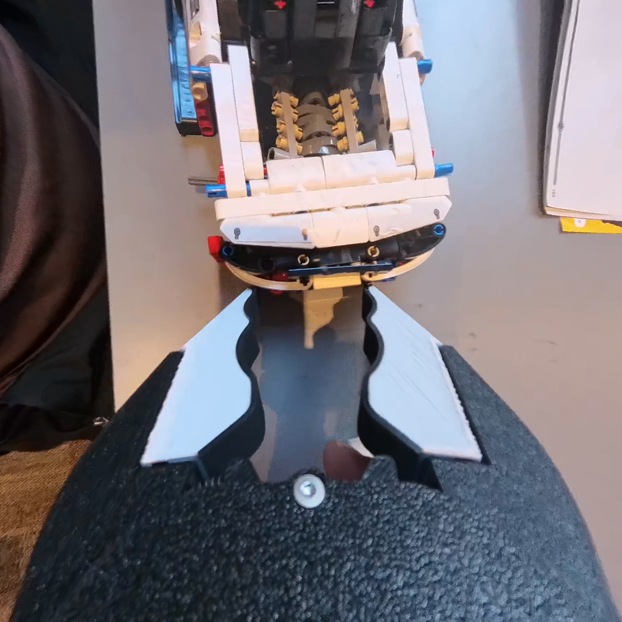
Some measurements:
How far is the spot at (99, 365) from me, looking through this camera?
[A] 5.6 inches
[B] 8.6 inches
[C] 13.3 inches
B
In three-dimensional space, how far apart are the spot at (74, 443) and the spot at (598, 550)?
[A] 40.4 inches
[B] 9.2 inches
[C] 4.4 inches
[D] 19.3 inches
A
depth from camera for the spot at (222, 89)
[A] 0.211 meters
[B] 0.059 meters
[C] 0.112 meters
C
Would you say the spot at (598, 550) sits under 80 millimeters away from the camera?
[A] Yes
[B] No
B
